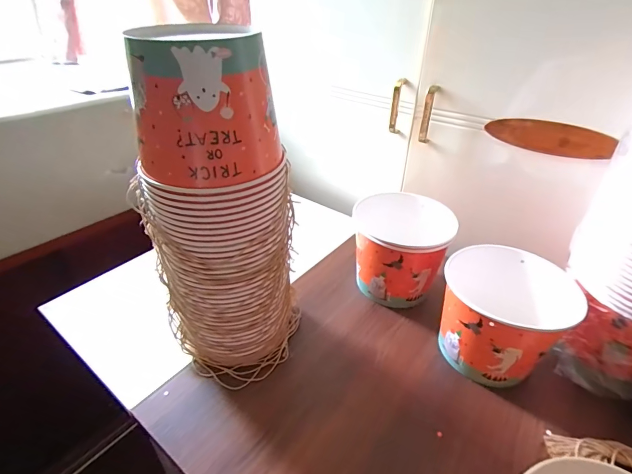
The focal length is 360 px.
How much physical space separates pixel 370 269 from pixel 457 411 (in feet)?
0.76

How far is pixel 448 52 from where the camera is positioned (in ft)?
2.10

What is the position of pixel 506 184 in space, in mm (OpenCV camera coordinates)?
(449, -125, 856)

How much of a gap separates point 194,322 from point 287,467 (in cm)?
20.8

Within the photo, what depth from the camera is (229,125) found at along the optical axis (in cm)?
35.0

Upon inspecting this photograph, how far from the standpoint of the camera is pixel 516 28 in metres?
0.60

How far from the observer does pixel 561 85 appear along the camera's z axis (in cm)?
61.8

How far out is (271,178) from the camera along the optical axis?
16.25 inches

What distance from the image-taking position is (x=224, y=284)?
0.44 m

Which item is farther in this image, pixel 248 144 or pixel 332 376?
pixel 332 376

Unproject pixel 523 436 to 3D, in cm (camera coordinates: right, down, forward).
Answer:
(25.7, 24.7, 45.0)

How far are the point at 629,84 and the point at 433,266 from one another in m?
0.42

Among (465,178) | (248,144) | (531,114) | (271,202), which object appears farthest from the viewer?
(465,178)

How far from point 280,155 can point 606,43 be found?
552mm

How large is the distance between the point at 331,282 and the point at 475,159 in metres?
0.47

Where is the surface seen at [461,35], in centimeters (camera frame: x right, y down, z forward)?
(24.9, -34.4, 62.1)

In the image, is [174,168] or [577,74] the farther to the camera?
[577,74]

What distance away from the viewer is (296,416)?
461mm

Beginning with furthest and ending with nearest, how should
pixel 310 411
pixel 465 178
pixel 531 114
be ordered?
pixel 465 178 > pixel 531 114 > pixel 310 411

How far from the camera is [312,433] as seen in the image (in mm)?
445

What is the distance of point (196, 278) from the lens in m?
0.43

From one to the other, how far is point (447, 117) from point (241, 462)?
621 millimetres

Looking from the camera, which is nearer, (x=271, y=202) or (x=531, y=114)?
(x=271, y=202)
